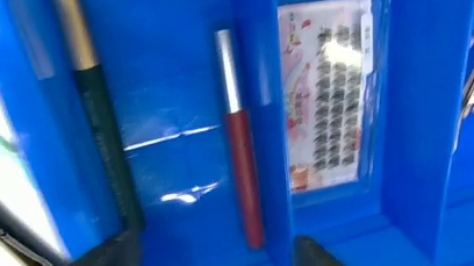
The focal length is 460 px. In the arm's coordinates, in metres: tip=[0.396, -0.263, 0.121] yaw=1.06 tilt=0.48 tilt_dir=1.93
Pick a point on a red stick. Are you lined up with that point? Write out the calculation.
Red stick: at (242, 157)
Going straight down, the gripper lands at: (158, 130)
Gap right in the picture ≈ 0.040 m
Gap up in the picture ≈ -0.013 m
Picture right, in the arm's axes = (cos(yaw), sin(yaw)) = (cos(1.06), sin(1.06)) = (0.489, 0.872)
Picture up, in the arm's axes = (-sin(yaw), cos(yaw)) = (-0.872, 0.489)
Move = gap right * picture right + gap up * picture up = 0.040 * (0.489, 0.872) + (-0.013) * (-0.872, 0.489) = (0.031, 0.029) m
Target = tip + move = (0.396, -0.263) + (0.031, 0.029) = (0.427, -0.234) m
Length of the move = sqrt(0.031^2 + 0.029^2) = 0.042 m
Lined up (within 0.02 m)? 0.042 >= 0.02, so no
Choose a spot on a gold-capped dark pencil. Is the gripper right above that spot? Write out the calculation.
Gold-capped dark pencil: at (98, 106)
Going straight down, the gripper lands at: (158, 130)
Gap right in the picture ≈ -0.028 m
Gap up in the picture ≈ 0.021 m
Picture right, in the arm's axes = (cos(yaw), sin(yaw)) = (cos(1.06), sin(1.06)) = (0.489, 0.872)
Picture up, in the arm's axes = (-sin(yaw), cos(yaw)) = (-0.872, 0.489)
Move = gap right * picture right + gap up * picture up = -0.028 * (0.489, 0.872) + 0.021 * (-0.872, 0.489) = (-0.032, -0.014) m
Target = tip + move = (0.396, -0.263) + (-0.032, -0.014) = (0.364, -0.277) m
Length of the move = sqrt((-0.032)^2 + (-0.014)^2) = 0.035 m
Lined up (within 0.02 m)? 0.035 >= 0.02, so no
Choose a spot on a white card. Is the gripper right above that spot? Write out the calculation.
White card: at (330, 95)
Going straight down, the gripper lands at: (158, 130)
Gap right in the picture ≈ 0.092 m
Gap up in the picture ≈ 0.012 m
Picture right, in the arm's axes = (cos(yaw), sin(yaw)) = (cos(1.06), sin(1.06)) = (0.489, 0.872)
Picture up, in the arm's axes = (-sin(yaw), cos(yaw)) = (-0.872, 0.489)
Move = gap right * picture right + gap up * picture up = 0.092 * (0.489, 0.872) + 0.012 * (-0.872, 0.489) = (0.035, 0.086) m
Target = tip + move = (0.396, -0.263) + (0.035, 0.086) = (0.431, -0.177) m
Length of the move = sqrt(0.035^2 + 0.086^2) = 0.093 m
Lined up (within 0.02 m)? 0.093 >= 0.02, so no
